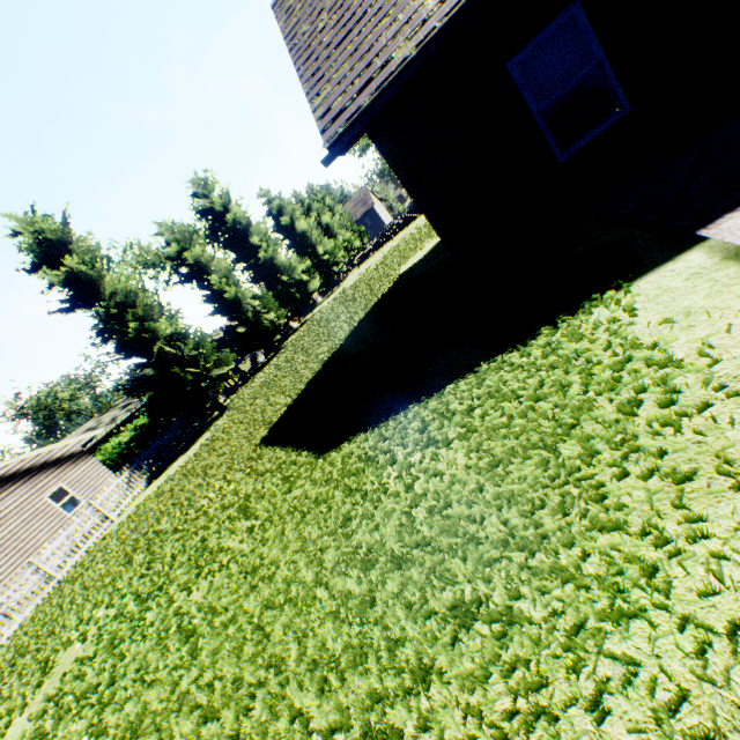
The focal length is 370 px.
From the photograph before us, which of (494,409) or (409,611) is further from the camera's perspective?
(494,409)

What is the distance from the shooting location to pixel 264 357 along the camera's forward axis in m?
27.9

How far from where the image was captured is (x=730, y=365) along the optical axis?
2.33 metres

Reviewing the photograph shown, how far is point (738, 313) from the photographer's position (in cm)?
254

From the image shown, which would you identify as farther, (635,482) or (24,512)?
(24,512)

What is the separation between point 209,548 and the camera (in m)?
5.55

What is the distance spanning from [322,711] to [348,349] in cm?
795

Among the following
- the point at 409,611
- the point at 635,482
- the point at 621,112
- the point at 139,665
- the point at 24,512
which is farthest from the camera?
the point at 24,512

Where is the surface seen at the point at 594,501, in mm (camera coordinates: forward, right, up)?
(2223, 1351, -788)

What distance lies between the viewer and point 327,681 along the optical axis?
8.22ft

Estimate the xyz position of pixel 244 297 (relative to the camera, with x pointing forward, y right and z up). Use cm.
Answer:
(2462, -835, 481)

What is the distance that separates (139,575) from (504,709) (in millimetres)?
7273

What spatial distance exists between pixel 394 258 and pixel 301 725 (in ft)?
69.6

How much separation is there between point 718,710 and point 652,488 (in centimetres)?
98

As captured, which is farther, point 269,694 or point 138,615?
point 138,615

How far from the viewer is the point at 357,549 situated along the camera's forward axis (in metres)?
3.22

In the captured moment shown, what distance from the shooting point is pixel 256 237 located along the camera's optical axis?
2881cm

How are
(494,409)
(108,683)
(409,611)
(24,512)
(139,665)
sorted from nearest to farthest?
(409,611) → (494,409) → (139,665) → (108,683) → (24,512)

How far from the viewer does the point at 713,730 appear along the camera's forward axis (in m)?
1.34

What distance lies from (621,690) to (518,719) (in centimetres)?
51

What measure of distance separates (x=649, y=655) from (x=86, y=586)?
11.9 metres

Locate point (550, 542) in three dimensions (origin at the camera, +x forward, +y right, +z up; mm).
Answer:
(2189, 1071, -1023)

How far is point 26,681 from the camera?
6664 mm
